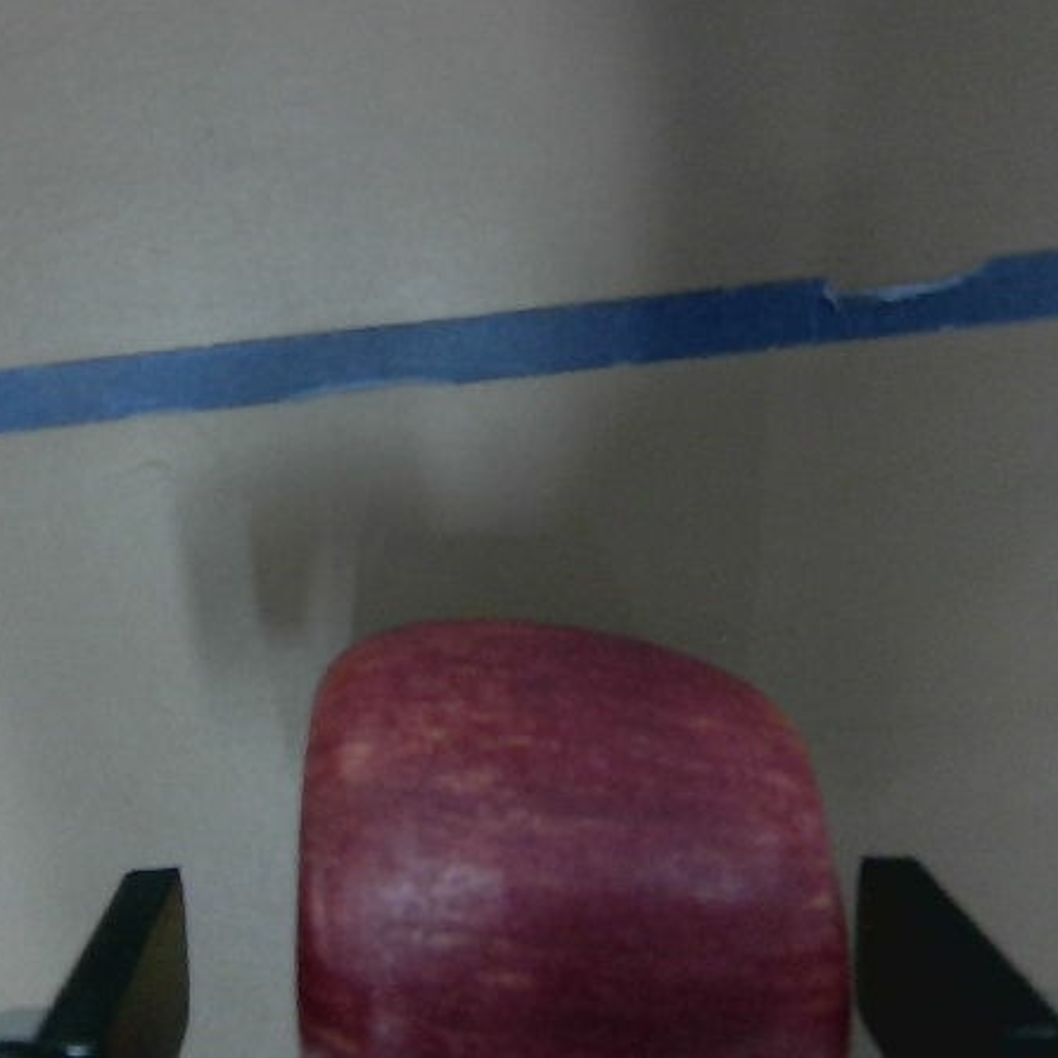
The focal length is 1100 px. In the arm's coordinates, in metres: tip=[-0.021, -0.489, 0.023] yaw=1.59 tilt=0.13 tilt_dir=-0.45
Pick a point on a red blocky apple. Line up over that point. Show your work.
Red blocky apple: pixel (568, 857)
Spot straight below the gripper: (511, 790)
Gap right in the picture ≈ 0.005 m
Gap up in the picture ≈ 0.024 m (measured in the arm's xy plane; from this camera angle, the point appears below the landing spot)
Picture right, in the arm's axes = (cos(yaw), sin(yaw)) = (cos(1.59), sin(1.59)) = (-0.019, 1.000)
Picture up, in the arm's axes = (-sin(yaw), cos(yaw)) = (-1.000, -0.019)
Move = gap right × picture right + gap up × picture up = 0.005 × (-0.019, 1.000) + 0.024 × (-1.000, -0.019) = (-0.024, 0.005) m
Goal = tip + move = (-0.021, -0.489) + (-0.024, 0.005) = (-0.045, -0.484) m
Length of the move = √((-0.024)² + 0.005²) = 0.025 m
Lined up before moving (within 0.02 m)? 0.025 ≥ 0.02, so no
